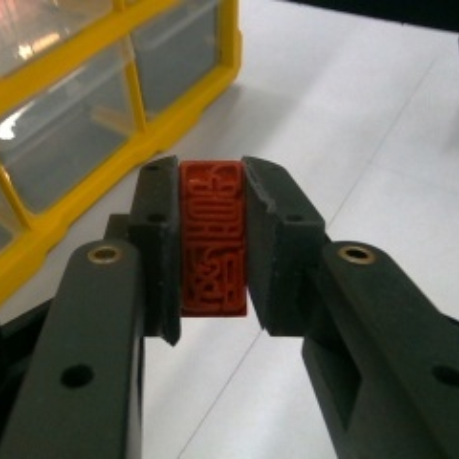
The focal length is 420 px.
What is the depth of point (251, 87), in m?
0.415
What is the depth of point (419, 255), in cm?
27.4
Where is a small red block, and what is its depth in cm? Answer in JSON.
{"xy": [211, 238], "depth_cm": 10.5}
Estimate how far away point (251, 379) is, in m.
0.229
